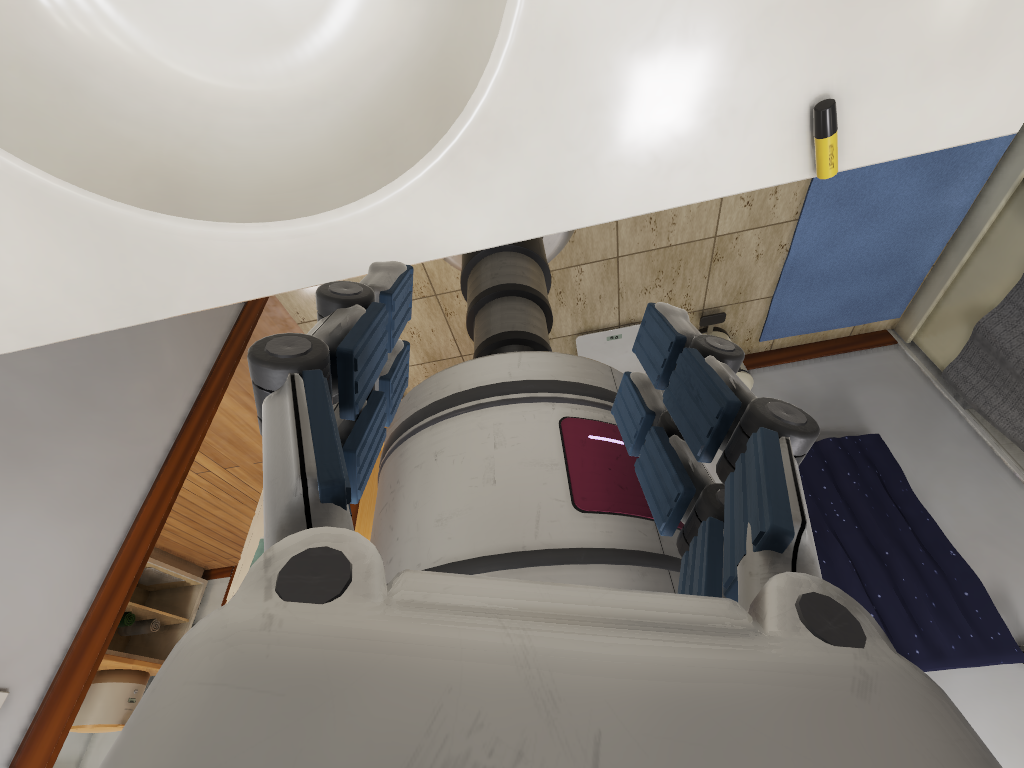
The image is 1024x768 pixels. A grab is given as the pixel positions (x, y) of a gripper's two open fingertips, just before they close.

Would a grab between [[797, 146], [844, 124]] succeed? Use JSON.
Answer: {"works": true}

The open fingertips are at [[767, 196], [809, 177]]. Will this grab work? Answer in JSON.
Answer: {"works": false, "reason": "misses"}

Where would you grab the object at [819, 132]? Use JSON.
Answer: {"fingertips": [[797, 149], [844, 127]]}

